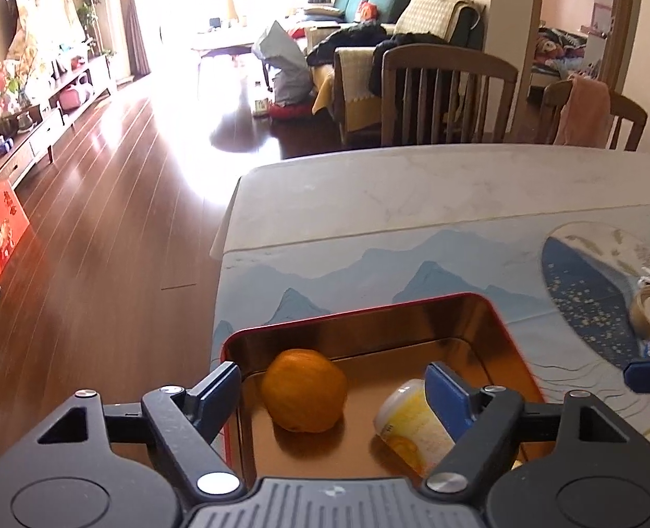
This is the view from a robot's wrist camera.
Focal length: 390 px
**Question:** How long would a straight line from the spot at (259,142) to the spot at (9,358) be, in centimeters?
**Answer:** The 3D distance between the spot at (259,142) and the spot at (9,358) comes to 182 centimeters.

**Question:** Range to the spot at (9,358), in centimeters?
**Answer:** The z-distance from the camera to the spot at (9,358) is 112 centimeters.

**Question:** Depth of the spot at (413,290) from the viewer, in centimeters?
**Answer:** Along the camera's viewing axis, the spot at (413,290) is 34 centimeters out.

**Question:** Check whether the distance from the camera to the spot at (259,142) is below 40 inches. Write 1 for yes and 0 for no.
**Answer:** 0

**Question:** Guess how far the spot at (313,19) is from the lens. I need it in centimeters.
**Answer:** In camera coordinates, the spot at (313,19) has a depth of 321 centimeters.

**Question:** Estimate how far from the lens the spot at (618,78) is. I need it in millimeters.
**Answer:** The camera is separated from the spot at (618,78) by 1968 millimeters.

